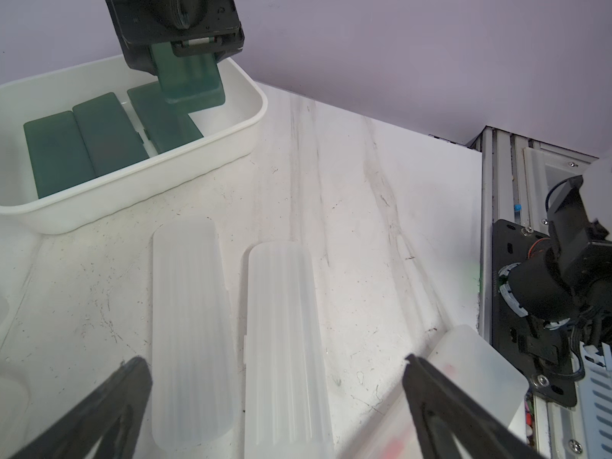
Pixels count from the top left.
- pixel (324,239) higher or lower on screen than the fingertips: Higher
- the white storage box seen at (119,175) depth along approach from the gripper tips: 220 millimetres
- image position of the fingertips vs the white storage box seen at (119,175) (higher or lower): Lower
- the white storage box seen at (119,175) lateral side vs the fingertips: Left
